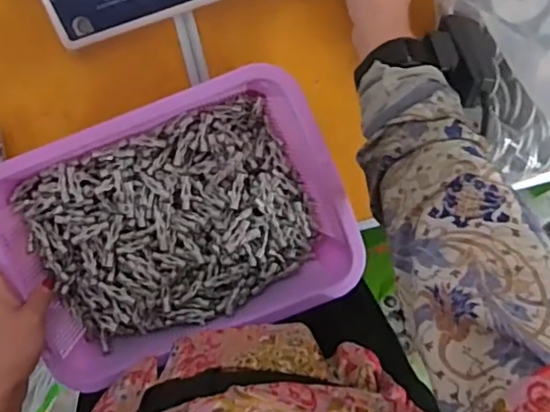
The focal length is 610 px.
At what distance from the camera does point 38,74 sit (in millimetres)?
541

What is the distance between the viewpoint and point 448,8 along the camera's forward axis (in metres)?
0.51

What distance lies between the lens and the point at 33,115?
55.2 cm

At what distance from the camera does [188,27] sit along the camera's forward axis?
55.3cm

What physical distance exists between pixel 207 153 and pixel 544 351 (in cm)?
33.6

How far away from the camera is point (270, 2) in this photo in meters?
0.57

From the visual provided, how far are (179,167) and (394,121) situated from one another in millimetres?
208

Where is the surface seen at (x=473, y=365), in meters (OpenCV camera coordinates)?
(0.099, 0.080, 0.332)

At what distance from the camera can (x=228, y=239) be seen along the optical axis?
1.804 feet

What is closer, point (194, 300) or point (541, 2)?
point (541, 2)

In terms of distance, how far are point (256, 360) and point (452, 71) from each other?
25.2 cm

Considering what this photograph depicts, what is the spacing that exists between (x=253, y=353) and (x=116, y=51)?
0.990 feet

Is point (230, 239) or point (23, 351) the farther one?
point (230, 239)

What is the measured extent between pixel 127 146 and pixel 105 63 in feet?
0.28

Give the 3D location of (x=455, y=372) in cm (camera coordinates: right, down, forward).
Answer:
(9.1, 8.5, 33.6)

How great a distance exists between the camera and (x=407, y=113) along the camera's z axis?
432mm

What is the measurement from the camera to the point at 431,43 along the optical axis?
454 mm

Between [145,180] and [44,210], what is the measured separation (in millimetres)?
96

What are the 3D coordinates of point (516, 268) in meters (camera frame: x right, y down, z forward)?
(0.128, 0.032, 0.347)

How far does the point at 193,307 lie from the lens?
56.5cm

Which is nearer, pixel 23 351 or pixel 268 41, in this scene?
pixel 23 351
